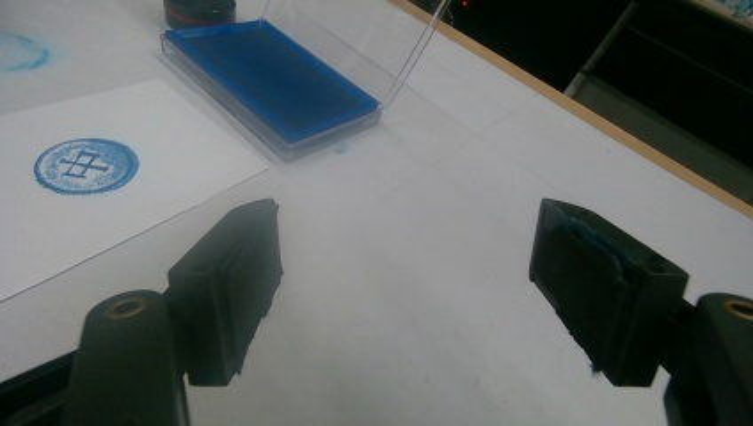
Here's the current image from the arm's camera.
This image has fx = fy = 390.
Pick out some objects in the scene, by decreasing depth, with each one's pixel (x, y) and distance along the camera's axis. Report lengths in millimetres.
blue ink pad: [288, 96], 252 mm
dark round stamp: [79, 165], 187 mm
white paper sheet: [84, 176], 184 mm

